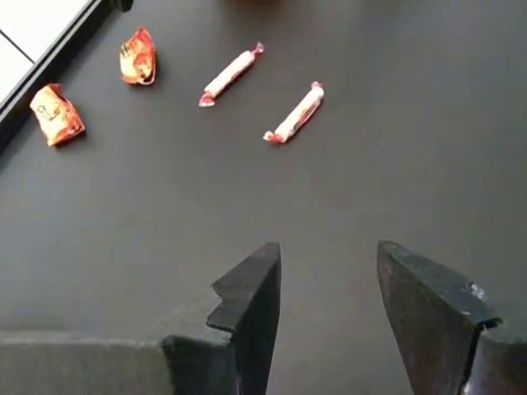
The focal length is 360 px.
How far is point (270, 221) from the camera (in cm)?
27.9
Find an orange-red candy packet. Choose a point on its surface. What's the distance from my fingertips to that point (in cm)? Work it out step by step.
Where the fingertips would meet: at (327, 263), depth ≈ 11.0 cm
Orange-red candy packet: at (54, 109), depth ≈ 34.7 cm
Forward = object depth - fingertip depth = 34.7 - 11.0 = 23.7 cm
Right of the fingertips ≈ -24.7 cm
Down from the fingertips ≈ -11.0 cm
Total distance = √(forward² + right² + down²) = √(23.7² + (-24.7)² + (-11.0)²) = 36.0 cm
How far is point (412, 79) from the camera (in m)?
0.34
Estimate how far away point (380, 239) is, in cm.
26.0
